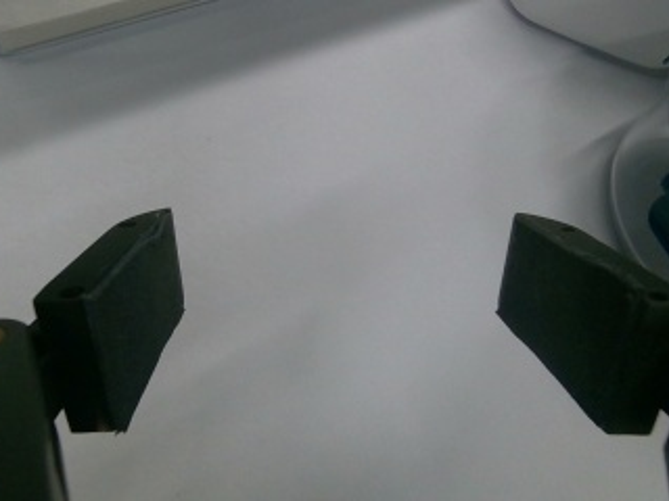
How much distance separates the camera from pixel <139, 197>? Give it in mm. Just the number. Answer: 178
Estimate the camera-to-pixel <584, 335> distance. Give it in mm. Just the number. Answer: 86
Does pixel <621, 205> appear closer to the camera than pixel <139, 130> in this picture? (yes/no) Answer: no
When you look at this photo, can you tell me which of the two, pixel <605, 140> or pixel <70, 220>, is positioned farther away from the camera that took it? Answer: pixel <605, 140>
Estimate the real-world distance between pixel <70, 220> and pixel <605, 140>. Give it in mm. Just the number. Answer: 266
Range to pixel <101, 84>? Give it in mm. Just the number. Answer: 193
